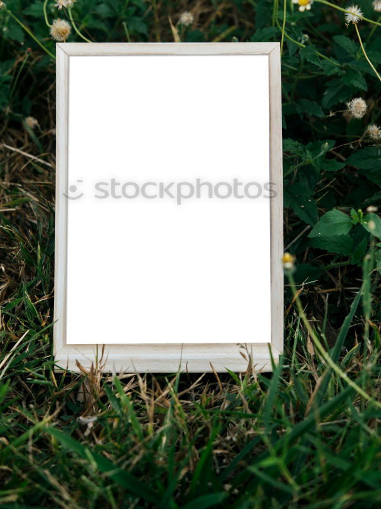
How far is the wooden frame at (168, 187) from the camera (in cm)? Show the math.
Edge pixels: (168, 43), (168, 372)
Actual size ≈ 26.3 cm
Size in pixels = 372 - 43 = 329 px
Focal length ≈ 1020 px
Depth = focal length · actual size / size in pixels = 1020 · 26.3 / 329 = 81.5 cm
